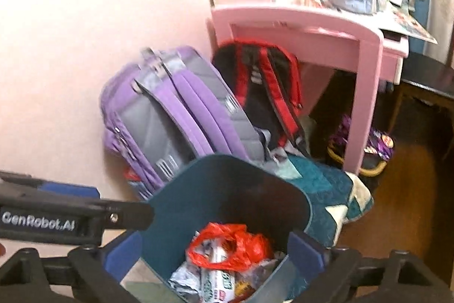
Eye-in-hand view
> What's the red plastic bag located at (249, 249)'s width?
8.0 cm
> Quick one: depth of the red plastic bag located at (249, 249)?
45.6 cm
